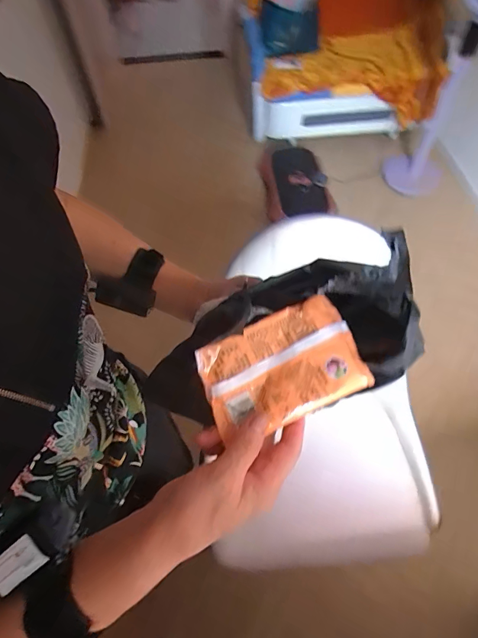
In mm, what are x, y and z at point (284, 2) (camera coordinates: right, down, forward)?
(231, -1619, 1924)

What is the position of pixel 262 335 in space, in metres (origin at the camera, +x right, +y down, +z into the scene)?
(0.021, 0.015, 0.334)

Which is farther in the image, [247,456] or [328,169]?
[328,169]

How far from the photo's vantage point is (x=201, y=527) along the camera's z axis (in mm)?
261

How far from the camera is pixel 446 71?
6.183 ft

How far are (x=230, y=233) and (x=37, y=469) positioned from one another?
2074mm

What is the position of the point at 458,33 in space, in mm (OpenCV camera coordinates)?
(943, -1224, 1615)

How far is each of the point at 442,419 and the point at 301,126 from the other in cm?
172.2

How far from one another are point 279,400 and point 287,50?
242.9 centimetres

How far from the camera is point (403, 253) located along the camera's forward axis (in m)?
0.28

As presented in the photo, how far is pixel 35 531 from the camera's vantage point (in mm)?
268

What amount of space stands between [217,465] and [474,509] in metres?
1.40

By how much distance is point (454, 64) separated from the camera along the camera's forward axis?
1.76m

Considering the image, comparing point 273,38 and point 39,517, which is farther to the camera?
point 273,38

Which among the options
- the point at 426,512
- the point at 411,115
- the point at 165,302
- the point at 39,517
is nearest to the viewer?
the point at 39,517

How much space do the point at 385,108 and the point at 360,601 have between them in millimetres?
2215

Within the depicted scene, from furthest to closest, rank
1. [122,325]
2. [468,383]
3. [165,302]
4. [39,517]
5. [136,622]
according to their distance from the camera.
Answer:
[468,383] > [136,622] > [122,325] > [165,302] > [39,517]

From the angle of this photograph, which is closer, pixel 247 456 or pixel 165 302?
pixel 247 456

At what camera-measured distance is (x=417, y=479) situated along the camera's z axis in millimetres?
835

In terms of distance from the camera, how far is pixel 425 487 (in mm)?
835

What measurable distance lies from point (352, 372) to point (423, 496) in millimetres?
682

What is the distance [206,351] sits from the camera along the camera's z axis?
0.31m

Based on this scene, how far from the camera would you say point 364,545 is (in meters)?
0.77
